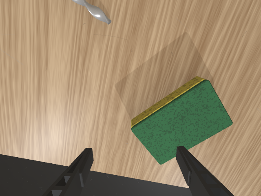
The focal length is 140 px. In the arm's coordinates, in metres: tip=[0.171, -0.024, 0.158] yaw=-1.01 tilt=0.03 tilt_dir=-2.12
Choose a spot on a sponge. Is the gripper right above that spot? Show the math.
Sponge: at (181, 119)
Going straight down, the gripper lands at: (132, 101)
Gap right in the picture ~ 0.062 m
Gap up in the picture ~ -0.016 m
Picture right, in the arm's axes = (cos(yaw), sin(yaw)) = (cos(-1.01), sin(-1.01)) = (0.532, -0.847)
Picture up, in the arm's axes = (-sin(yaw), cos(yaw)) = (0.847, 0.532)
Move = gap right * picture right + gap up * picture up = 0.062 * (0.532, -0.847) + (-0.016) * (0.847, 0.532) = (0.019, -0.061) m
Target = tip + move = (0.171, -0.024) + (0.019, -0.061) = (0.190, -0.085) m
Distance to move = sqrt(0.019**2 + (-0.061)**2) = 0.064 m
Lined up (within 0.02 m)? 0.064 >= 0.02, so no
